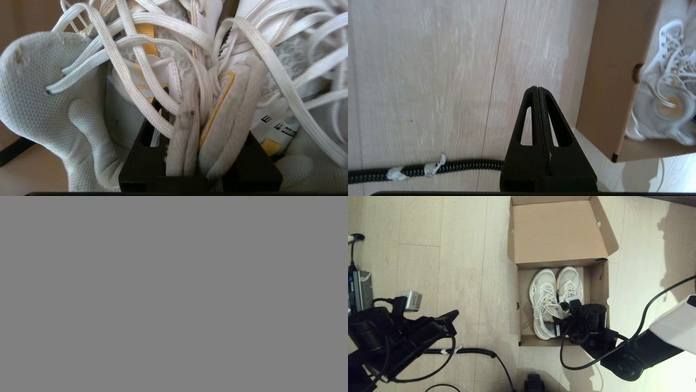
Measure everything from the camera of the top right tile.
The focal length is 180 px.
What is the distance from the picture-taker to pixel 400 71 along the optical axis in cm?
27.6

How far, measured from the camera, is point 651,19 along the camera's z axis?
0.23 m

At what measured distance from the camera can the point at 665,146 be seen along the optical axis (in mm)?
329

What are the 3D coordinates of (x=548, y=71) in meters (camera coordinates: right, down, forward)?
(0.053, -0.054, 0.341)

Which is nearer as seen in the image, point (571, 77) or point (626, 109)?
point (626, 109)

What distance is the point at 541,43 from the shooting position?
0.32 metres

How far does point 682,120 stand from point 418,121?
0.46 meters

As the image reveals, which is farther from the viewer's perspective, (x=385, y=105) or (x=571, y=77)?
(x=571, y=77)

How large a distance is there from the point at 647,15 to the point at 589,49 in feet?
0.39

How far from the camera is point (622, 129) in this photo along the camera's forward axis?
0.906 ft

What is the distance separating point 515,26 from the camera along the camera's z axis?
0.975 feet

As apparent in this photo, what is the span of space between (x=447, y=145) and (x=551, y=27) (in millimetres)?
292

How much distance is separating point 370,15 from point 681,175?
0.91 meters

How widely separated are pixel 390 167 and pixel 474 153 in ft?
0.50

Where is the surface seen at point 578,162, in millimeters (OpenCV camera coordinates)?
(24, 26, 73)

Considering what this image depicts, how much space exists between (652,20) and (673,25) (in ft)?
0.39

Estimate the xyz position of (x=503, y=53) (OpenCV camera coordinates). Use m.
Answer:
(-0.032, -0.079, 0.308)

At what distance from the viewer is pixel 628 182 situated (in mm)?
525

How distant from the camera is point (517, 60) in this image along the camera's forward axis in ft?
1.04

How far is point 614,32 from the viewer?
28.9cm
